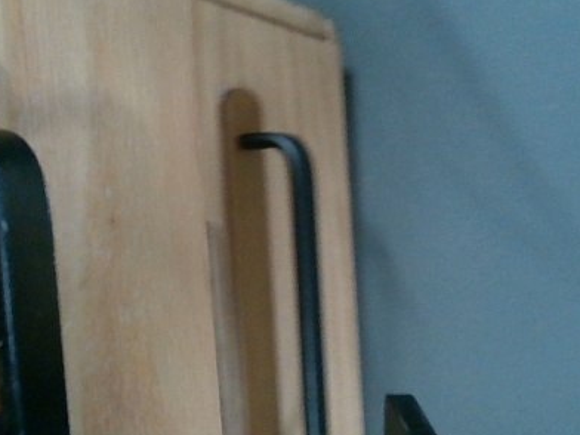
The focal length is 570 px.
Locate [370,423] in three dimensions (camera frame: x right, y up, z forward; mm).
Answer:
(53, -136, 382)

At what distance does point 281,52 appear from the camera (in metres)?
0.29

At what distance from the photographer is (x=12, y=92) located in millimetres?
156

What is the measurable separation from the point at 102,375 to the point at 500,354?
24.4 centimetres

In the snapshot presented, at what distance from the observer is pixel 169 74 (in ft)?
0.69

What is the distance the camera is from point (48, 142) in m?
0.17

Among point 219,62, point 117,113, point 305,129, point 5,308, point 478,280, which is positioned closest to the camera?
point 5,308

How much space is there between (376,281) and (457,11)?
0.17 m

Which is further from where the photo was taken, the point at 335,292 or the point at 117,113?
the point at 335,292

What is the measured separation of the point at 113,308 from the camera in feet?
0.59

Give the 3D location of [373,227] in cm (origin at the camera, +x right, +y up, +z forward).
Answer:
(5.2, -0.6, 36.8)

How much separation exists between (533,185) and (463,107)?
5.8 centimetres

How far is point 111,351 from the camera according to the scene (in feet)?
0.59

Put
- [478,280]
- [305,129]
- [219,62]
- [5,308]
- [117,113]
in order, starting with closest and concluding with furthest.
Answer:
1. [5,308]
2. [117,113]
3. [219,62]
4. [305,129]
5. [478,280]

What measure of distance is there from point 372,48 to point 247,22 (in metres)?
0.12

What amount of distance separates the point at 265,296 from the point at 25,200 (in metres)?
0.16

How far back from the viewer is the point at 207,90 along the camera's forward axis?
237 millimetres

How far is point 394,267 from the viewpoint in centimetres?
36.4

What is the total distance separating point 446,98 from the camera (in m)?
0.34

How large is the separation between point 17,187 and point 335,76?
0.826 ft

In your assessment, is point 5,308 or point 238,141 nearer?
point 5,308

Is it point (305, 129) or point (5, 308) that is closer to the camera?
point (5, 308)

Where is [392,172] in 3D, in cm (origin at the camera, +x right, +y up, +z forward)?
(6.3, 2.8, 35.8)
